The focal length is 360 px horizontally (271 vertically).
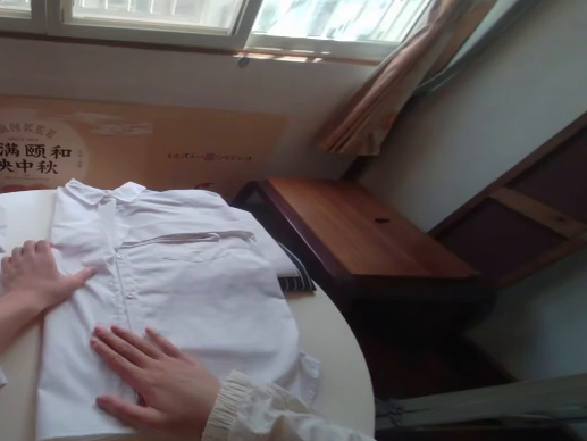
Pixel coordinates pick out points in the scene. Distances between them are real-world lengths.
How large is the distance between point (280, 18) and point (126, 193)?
125.0cm

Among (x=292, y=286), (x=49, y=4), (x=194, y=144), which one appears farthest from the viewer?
(x=194, y=144)

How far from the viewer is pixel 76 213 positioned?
0.591m

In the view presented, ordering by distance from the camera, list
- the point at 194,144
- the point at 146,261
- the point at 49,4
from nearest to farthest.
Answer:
the point at 146,261
the point at 49,4
the point at 194,144

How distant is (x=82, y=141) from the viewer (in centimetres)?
132.0

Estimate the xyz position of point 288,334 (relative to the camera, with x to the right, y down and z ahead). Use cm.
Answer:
(-0.2, 19.8, 52.3)

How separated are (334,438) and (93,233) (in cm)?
46.5

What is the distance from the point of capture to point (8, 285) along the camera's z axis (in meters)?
0.386

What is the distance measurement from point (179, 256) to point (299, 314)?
0.212m

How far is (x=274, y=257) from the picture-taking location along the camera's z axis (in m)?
0.649

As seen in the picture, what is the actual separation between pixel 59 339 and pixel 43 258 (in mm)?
155

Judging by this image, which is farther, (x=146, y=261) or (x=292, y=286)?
(x=292, y=286)

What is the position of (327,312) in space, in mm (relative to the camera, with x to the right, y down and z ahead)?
(49, 185, 634)

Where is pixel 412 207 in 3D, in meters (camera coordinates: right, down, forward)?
(0.373, -0.053, 1.665)

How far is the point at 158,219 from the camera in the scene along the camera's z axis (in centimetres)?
65.3

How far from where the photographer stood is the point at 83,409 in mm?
316

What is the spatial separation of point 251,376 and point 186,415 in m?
0.101

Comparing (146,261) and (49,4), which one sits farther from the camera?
(49,4)

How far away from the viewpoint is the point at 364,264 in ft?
4.204

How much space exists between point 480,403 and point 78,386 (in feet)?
3.306

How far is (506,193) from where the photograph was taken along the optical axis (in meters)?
1.598

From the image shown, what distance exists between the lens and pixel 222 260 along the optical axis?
600mm
